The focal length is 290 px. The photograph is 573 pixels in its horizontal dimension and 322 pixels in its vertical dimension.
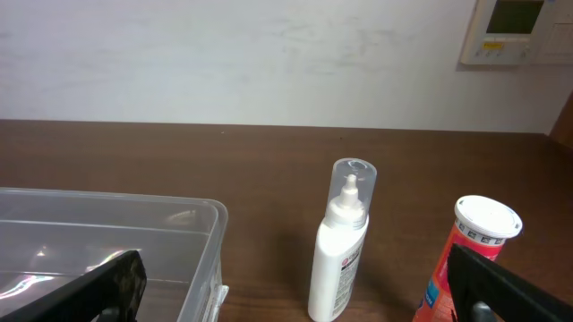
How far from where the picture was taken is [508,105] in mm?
591

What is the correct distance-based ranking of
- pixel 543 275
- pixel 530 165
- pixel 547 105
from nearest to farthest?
pixel 543 275 → pixel 530 165 → pixel 547 105

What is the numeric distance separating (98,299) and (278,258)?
0.848 ft

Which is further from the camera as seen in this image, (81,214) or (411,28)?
(411,28)

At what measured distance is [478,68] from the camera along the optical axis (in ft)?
1.827

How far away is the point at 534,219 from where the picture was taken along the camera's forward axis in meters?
0.376

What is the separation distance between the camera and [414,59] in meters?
0.554

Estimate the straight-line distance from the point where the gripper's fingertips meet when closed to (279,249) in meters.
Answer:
0.239

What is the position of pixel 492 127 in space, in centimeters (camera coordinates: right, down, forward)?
(44.7, -7.0, 61.6)

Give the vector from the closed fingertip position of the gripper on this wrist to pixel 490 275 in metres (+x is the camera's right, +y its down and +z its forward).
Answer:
(0.050, -0.007, -0.025)

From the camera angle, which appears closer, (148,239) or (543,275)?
(148,239)

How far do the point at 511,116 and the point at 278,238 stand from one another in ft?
1.903

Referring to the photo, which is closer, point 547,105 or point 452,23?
point 452,23

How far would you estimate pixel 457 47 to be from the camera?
541mm

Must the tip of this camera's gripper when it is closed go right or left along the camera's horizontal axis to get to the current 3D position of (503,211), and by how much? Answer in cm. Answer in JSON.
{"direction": "right", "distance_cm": 13.2}

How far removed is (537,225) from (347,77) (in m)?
0.379

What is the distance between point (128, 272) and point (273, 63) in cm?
53.3

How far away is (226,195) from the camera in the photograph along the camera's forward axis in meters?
0.408

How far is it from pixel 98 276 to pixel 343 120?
58.4 cm

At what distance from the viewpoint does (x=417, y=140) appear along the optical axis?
574 mm

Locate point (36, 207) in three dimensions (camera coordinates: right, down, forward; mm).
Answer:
(-210, 40, 244)

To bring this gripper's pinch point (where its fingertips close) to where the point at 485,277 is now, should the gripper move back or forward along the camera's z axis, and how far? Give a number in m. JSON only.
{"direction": "back", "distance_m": 0.024}

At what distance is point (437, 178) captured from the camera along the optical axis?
458 millimetres

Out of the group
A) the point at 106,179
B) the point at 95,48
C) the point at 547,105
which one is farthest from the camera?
the point at 547,105

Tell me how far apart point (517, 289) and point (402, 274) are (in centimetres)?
26.0

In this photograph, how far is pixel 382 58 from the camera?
0.555 m

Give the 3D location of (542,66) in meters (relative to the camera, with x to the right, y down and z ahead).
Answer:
(0.495, -0.179, 0.552)
